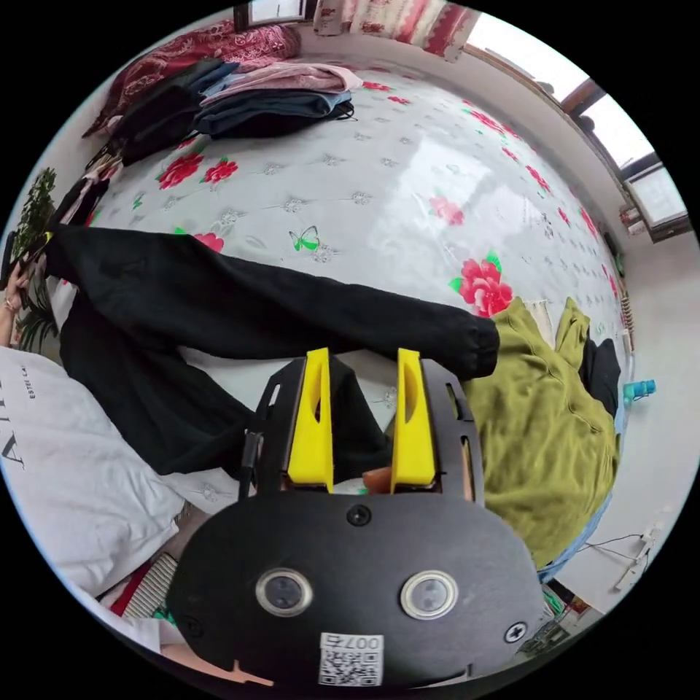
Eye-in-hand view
Please estimate how far the spot at pixel (507, 234) lies from the spot at pixel (363, 319). Answer in cm. Reply in plain English.
I get 44.0 cm.
What's the distance from my viewpoint to the spot at pixel (267, 273)? Answer in cm. Reply in plain English.
It's roughly 25.7 cm from the lens.
Give the depth of the spot at pixel (309, 238) relative to the camera. Answer in cm. Reply in plain English.
Maybe 29.2 cm.
Who's farther from the camera here, the spot at pixel (363, 319) or the spot at pixel (507, 234)? Reply in plain English.
That's the spot at pixel (507, 234).
From this vantage point, how far off is the spot at pixel (343, 181)? Answer in cm. Reply in plain English.
30.4 cm or so.
Could you estimate how far the spot at pixel (300, 184) is from the camera? Answer in cm. Reply in plain English.
Looks like 29.5 cm.
Find the real distance, not the image one, between the spot at pixel (300, 184) and the spot at pixel (267, 273). Answer in cm. Reply in plain English.
21.1 cm
Range to the spot at pixel (378, 391)? Answer in cm. Reply in plain English.
Roughly 29.3 cm from the viewpoint.
